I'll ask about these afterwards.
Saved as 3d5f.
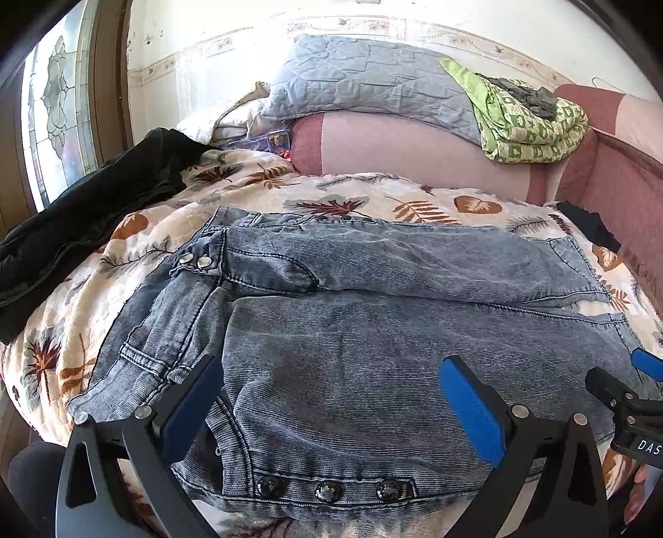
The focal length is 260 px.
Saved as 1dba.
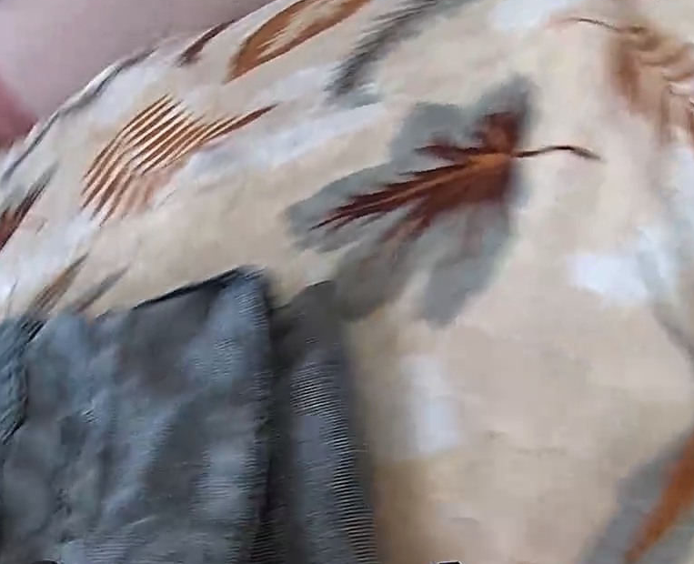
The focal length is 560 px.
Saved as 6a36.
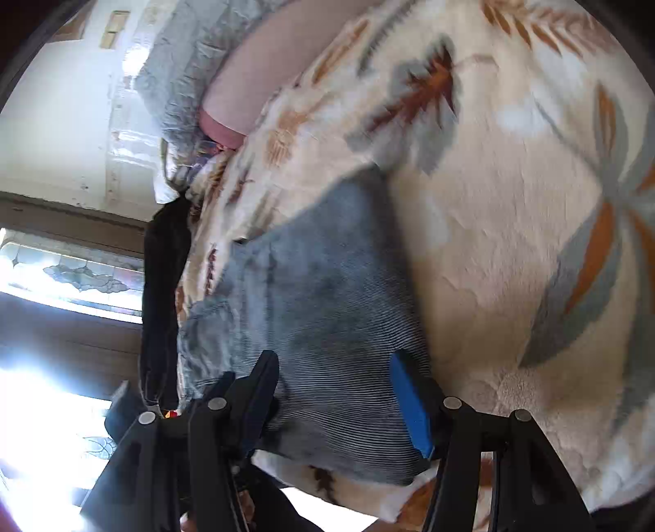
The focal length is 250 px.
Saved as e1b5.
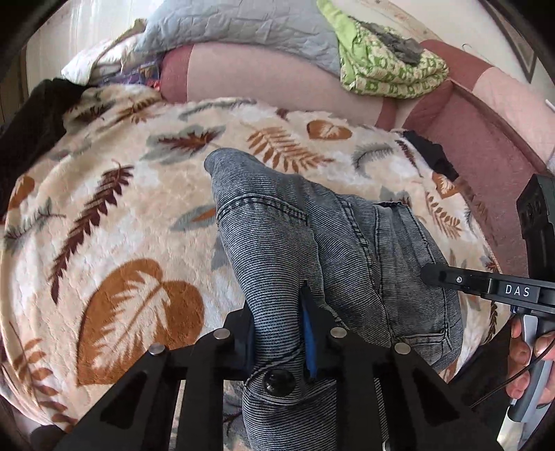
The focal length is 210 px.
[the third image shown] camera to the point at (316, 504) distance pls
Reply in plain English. Roughly 14.4 cm from the viewpoint.
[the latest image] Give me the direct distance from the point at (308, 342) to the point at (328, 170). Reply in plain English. That's roughly 31.8 cm.
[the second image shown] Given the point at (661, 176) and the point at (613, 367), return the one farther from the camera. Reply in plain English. It would be the point at (661, 176).
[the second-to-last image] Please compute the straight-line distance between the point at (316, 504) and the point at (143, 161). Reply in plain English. About 185.0 cm apart.
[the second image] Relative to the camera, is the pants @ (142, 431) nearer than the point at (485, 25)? yes
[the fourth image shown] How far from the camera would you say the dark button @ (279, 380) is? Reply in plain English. The depth is 7.8 cm.
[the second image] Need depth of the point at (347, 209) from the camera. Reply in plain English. Its depth is about 26.5 cm.
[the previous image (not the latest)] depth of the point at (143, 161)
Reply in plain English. Maybe 113.9 cm.
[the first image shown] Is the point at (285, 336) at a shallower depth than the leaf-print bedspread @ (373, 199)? yes
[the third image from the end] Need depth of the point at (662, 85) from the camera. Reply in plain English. Somewhere near 24.5 cm.
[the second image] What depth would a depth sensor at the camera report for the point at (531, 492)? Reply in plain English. It's about 15.2 cm away.
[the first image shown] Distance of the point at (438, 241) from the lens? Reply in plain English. Around 31.1 cm.
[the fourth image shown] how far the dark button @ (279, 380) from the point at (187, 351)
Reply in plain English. About 4.1 cm.
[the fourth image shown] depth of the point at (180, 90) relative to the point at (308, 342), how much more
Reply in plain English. Around 35.1 cm deeper.
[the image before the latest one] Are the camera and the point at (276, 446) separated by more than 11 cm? yes
